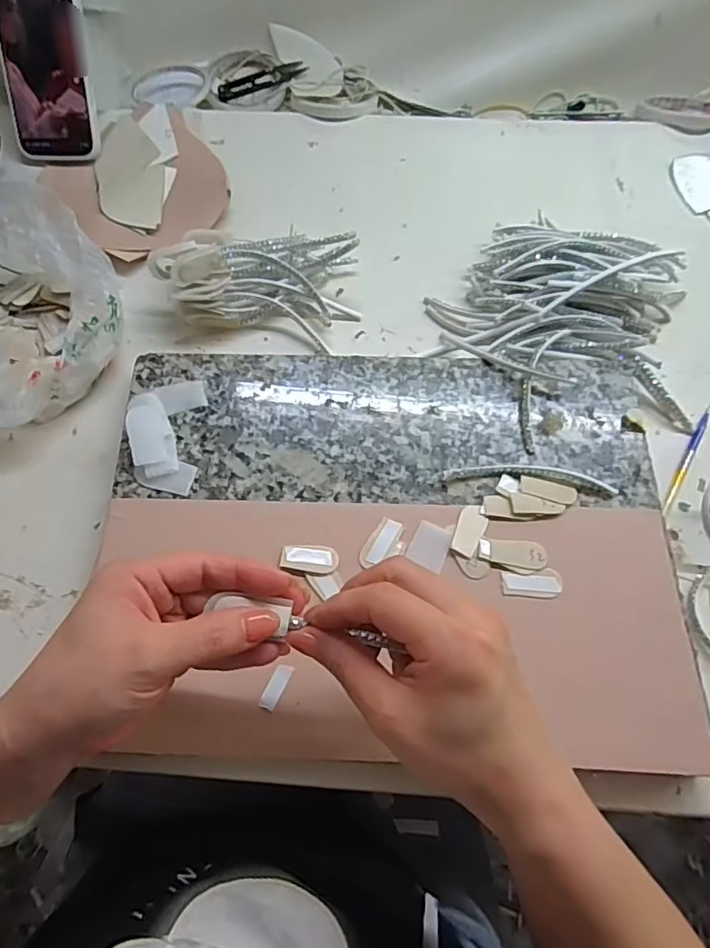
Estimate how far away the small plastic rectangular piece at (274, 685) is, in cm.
33.0
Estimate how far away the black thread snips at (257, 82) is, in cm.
59.1
